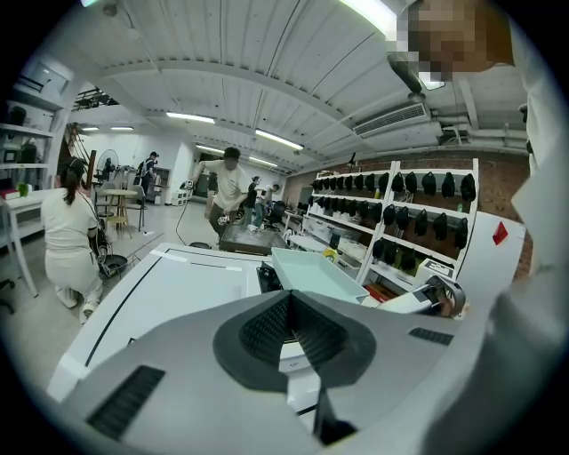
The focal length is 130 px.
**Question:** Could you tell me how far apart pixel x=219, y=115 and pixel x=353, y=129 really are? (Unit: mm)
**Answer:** About 3285 mm.

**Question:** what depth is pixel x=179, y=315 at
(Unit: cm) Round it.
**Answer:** Around 20 cm.

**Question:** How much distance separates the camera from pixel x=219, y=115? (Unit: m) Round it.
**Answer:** 2.72 m.

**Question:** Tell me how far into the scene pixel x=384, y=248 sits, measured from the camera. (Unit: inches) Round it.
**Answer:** About 55 in from the camera.

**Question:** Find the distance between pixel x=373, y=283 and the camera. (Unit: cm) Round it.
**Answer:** Depth: 185 cm.

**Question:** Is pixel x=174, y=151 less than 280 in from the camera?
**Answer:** yes

